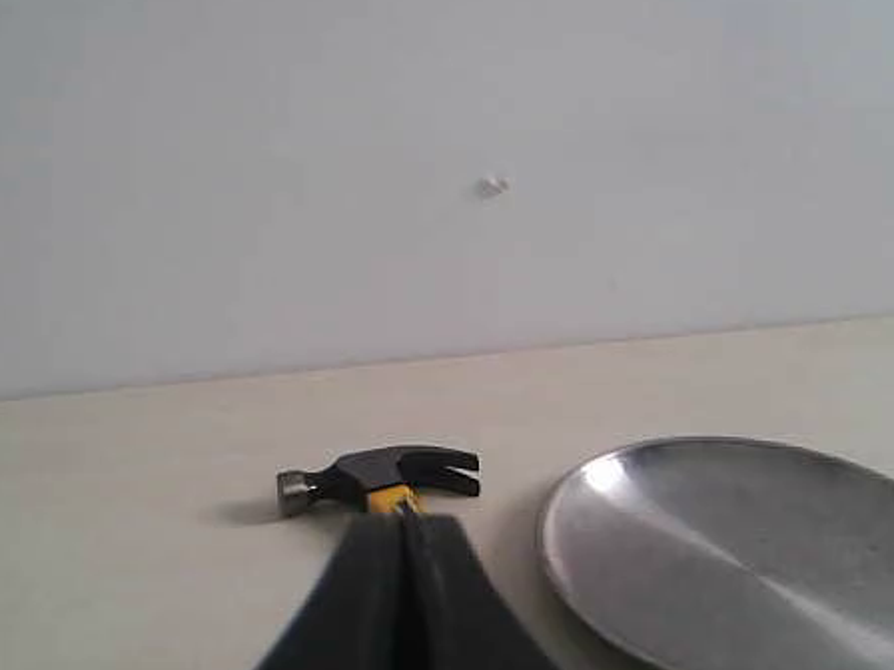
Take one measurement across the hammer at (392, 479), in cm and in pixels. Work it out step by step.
Real span ≈ 10.9 cm
Edges: (277, 494), (477, 469)
Apparent span = sqrt((477 - 277)^2 + (494 - 469)^2) = 202 px
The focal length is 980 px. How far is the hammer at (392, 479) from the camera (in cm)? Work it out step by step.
Depth = focal length * real span / apparent span = 980 * 10.9 / 202 = 52.9 cm
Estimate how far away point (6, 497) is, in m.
0.552
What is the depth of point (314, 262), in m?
0.656
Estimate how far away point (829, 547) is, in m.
0.471
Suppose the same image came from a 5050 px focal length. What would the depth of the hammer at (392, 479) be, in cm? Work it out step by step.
Depth = focal length * real span / apparent span = 5050 * 10.9 / 202 = 272.5 cm
